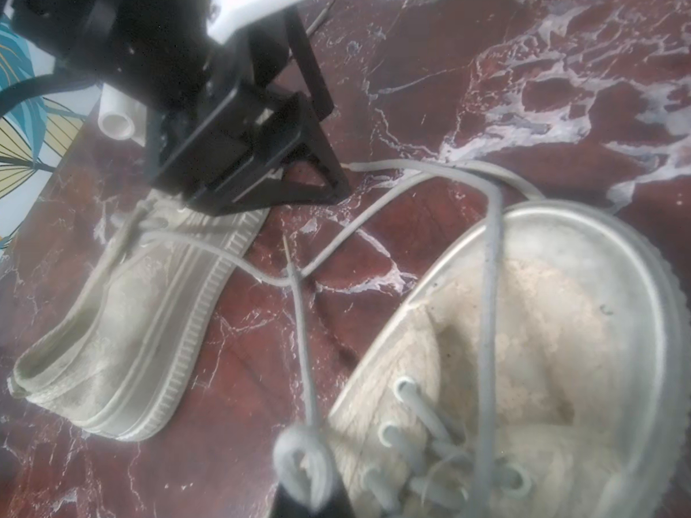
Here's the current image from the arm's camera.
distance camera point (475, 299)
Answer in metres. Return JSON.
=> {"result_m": 0.150}
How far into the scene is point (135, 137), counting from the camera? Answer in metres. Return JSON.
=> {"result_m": 0.397}
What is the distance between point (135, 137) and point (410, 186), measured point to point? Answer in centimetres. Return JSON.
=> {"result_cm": 31.9}
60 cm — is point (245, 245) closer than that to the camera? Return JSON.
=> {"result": true}
